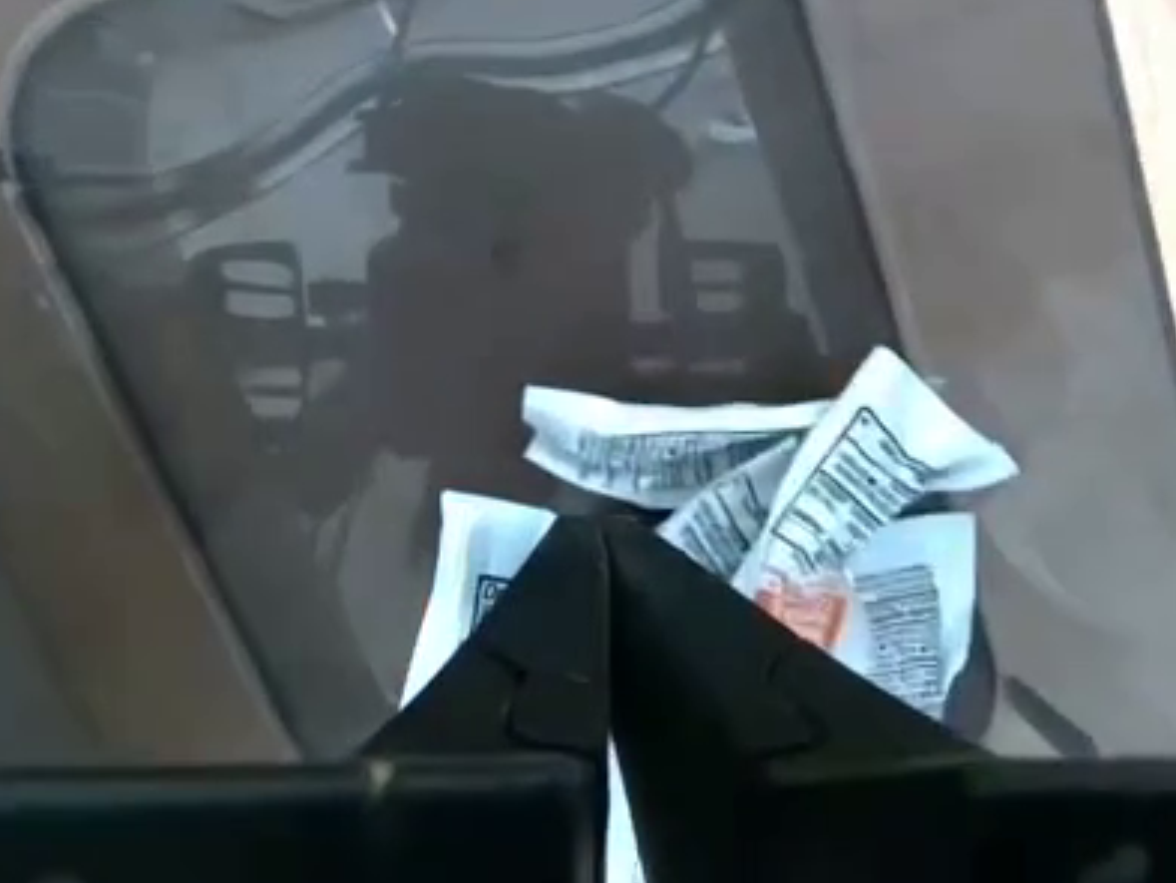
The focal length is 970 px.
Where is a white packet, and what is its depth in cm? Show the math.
Position in the image: (635, 450)
Edges: (670, 508), (675, 407)
Size in pixels = √((675 − 670)² + (508 − 407)²) = 101 px
Physical size ≈ 1.6 cm
Depth = focal length × physical size ÷ size in pixels = 970 × 1.6 ÷ 101 = 15.4 cm
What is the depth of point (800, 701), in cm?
6.5
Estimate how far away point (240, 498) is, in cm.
15.7
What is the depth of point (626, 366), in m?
0.15
